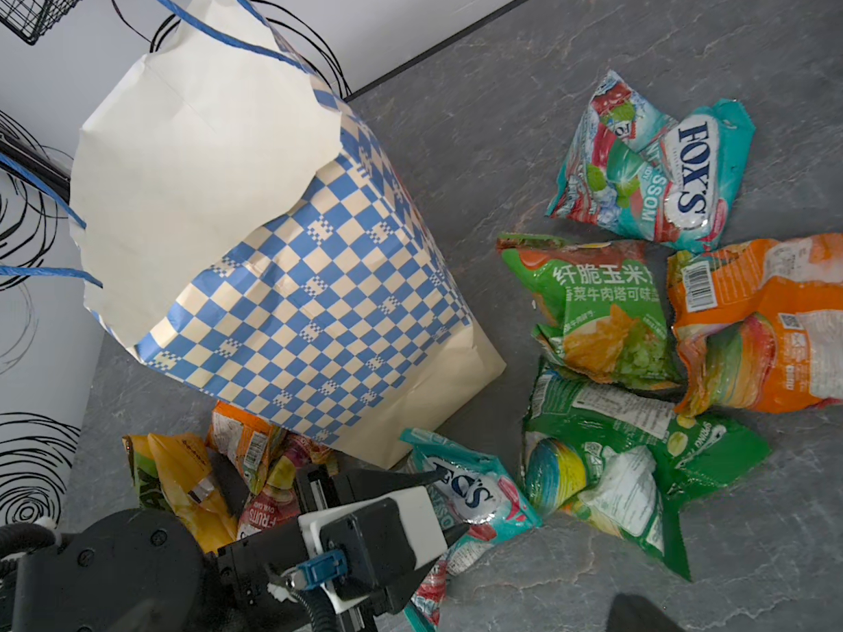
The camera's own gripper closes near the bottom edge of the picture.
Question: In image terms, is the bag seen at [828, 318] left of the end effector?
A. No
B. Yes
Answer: A

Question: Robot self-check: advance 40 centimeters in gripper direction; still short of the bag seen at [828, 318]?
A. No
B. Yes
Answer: A

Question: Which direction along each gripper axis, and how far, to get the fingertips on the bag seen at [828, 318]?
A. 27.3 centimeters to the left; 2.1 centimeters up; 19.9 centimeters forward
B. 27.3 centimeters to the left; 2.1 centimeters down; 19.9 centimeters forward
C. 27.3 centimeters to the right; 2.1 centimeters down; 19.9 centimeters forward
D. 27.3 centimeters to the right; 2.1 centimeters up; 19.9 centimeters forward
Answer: C

